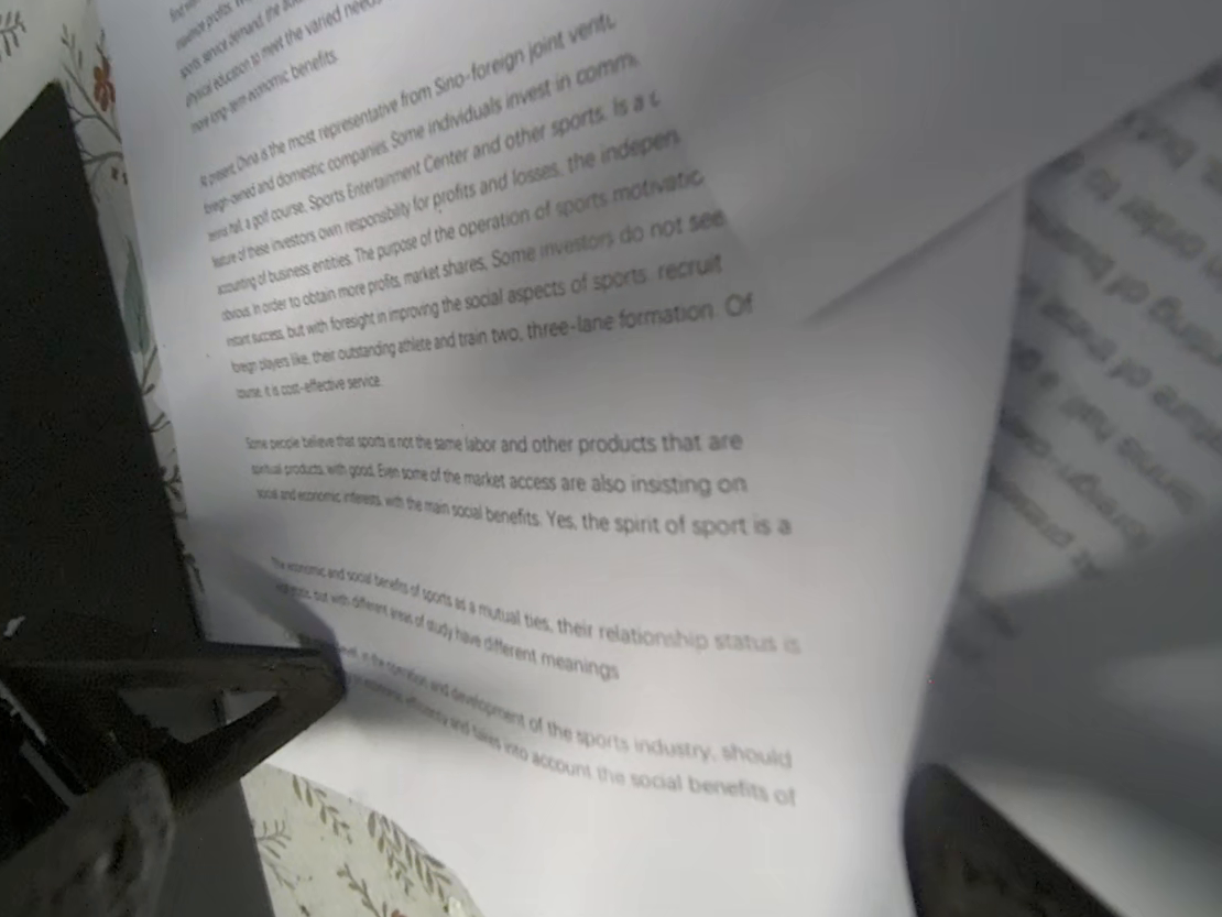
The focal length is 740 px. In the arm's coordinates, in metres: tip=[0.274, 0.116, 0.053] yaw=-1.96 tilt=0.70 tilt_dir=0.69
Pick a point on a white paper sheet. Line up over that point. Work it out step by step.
White paper sheet: pixel (613, 504)
Where the gripper would land: (678, 659)
Offset right in the image ≈ -0.013 m
Offset up in the image ≈ 0.024 m
Image right, in the arm's axes = (cos(yaw), sin(yaw)) = (cos(-1.96), sin(-1.96)) = (-0.379, -0.925)
Image up, in the arm's axes = (-sin(yaw), cos(yaw)) = (0.925, -0.379)
Move = offset right × image right + offset up × image up = -0.013 × (-0.379, -0.925) + 0.024 × (0.925, -0.379) = (0.027, 0.003) m
Target = tip + move = (0.274, 0.116) + (0.027, 0.003) = (0.301, 0.119) m
Distance to move = √(0.027² + 0.003²) = 0.027 m
Lined up before moving (within 0.02 m)? 0.027 ≥ 0.02, so no
